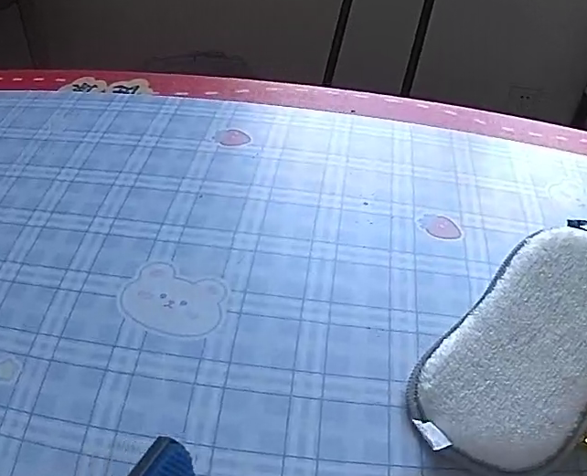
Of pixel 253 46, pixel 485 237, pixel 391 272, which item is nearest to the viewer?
pixel 391 272

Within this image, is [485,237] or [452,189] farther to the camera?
[452,189]

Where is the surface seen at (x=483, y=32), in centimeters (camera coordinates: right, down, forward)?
(43.7, -50.9, 125.2)

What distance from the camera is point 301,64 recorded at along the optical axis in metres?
1.313

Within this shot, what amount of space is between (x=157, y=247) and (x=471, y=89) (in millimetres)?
1201

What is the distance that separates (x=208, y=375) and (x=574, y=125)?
4.749 feet

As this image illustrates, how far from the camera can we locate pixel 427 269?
1.174 ft

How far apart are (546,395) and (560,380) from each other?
0.036 feet

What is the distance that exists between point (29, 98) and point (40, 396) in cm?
33.7

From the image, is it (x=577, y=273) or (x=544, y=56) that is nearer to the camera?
(x=577, y=273)

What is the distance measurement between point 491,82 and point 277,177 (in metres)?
1.120

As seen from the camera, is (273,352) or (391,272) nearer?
(273,352)

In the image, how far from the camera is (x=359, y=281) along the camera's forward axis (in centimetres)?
34.8

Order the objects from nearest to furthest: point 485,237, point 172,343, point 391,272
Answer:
1. point 172,343
2. point 391,272
3. point 485,237

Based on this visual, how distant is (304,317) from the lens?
1.067 ft

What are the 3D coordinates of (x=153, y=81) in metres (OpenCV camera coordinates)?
(-0.141, -0.151, 0.526)

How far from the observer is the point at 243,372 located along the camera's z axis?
0.296 m

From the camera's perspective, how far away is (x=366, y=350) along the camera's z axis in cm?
30.9

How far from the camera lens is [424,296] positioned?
34.1 centimetres

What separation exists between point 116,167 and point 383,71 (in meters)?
1.035

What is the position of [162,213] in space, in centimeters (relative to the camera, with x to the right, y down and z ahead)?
(-9.2, -1.8, 38.7)

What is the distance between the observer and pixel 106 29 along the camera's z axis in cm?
121.9

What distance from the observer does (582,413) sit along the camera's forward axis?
241mm
